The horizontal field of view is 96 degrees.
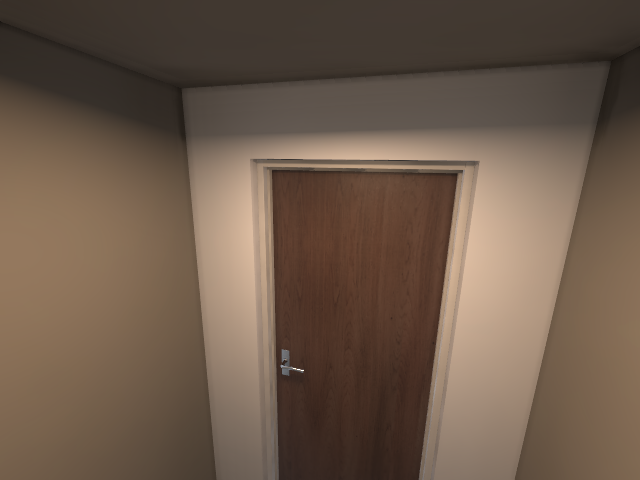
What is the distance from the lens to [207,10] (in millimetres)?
592

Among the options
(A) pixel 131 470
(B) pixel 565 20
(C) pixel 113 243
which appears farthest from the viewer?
(A) pixel 131 470

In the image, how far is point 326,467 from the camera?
1.596m

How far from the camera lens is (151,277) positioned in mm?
1117

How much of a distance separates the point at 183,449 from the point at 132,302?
0.847 m

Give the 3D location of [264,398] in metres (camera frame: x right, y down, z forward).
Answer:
(-0.292, 0.833, 1.517)

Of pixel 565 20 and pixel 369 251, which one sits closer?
pixel 565 20

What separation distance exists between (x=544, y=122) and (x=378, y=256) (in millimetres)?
713

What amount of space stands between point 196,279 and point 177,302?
5.66 inches

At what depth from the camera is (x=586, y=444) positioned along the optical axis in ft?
2.593

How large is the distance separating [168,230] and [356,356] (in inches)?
40.03

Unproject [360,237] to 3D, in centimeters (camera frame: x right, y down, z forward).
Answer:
(17.5, -1.1, 124.9)

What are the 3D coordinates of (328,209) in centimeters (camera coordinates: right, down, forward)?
(3.7, -13.3, 125.9)

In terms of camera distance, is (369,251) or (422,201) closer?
(422,201)

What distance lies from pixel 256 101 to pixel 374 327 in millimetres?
1082

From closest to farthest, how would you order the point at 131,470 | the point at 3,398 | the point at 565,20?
the point at 565,20
the point at 3,398
the point at 131,470

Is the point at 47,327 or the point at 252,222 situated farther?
the point at 252,222

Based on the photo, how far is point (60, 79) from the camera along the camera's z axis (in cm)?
77.3

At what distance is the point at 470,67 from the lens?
89.0 centimetres

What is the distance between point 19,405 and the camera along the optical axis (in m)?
0.744

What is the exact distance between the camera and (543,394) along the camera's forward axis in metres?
1.023

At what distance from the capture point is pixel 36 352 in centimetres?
77.0

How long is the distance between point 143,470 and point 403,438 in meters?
1.150
